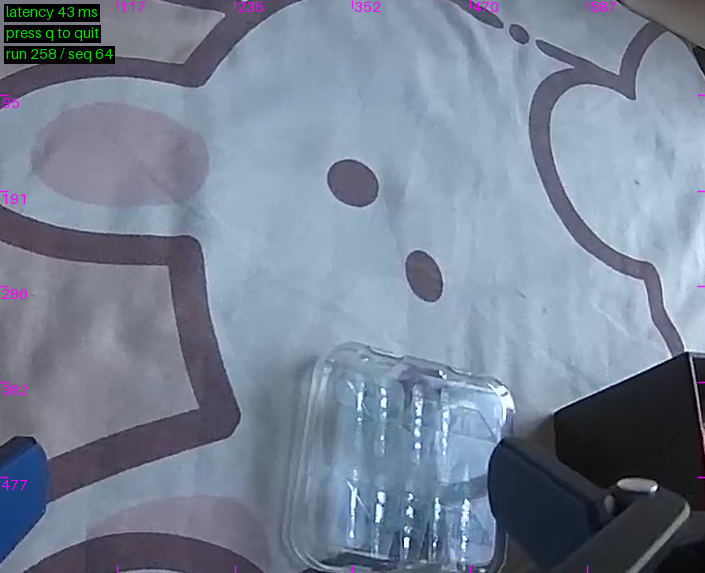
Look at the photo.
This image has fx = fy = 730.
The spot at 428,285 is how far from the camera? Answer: 26.6 cm
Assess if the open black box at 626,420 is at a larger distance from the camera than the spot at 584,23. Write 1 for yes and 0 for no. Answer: 0
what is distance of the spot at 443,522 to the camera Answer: 21.7 cm
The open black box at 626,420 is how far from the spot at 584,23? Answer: 25.5 cm
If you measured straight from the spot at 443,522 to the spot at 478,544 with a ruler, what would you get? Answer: 1.6 cm
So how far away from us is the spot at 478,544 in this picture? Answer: 22.1 cm
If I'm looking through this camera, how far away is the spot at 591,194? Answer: 32.5 cm
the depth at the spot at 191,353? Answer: 22.2 cm
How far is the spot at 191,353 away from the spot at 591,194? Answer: 20.2 cm
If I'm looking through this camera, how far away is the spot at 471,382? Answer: 24.3 cm
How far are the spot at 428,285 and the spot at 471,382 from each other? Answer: 4.2 cm
